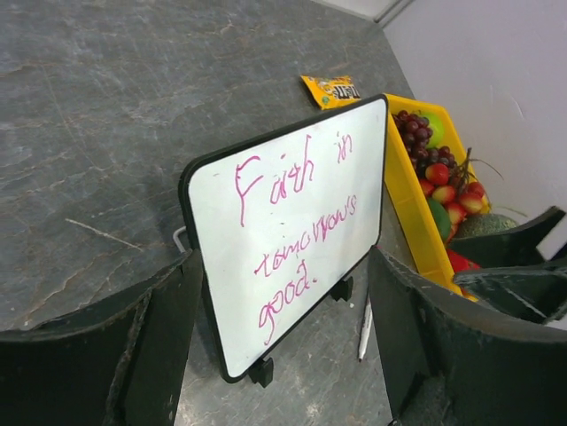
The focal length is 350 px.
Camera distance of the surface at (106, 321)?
74 millimeters
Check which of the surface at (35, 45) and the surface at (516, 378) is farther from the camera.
the surface at (35, 45)
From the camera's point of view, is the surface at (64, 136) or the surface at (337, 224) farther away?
the surface at (337, 224)
